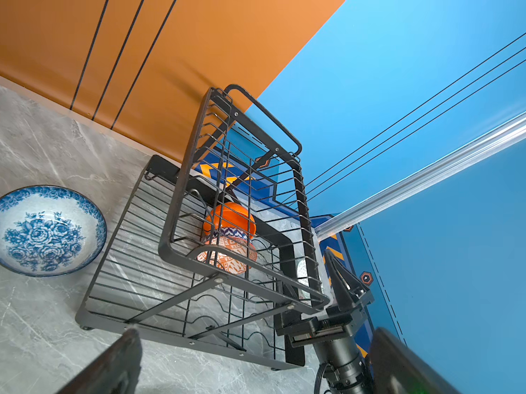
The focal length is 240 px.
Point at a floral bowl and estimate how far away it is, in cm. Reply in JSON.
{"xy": [44, 226], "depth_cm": 33.0}
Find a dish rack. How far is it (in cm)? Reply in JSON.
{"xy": [161, 287], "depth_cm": 41.6}
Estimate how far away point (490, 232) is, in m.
0.629
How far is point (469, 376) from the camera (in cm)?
58.1
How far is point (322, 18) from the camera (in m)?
0.401
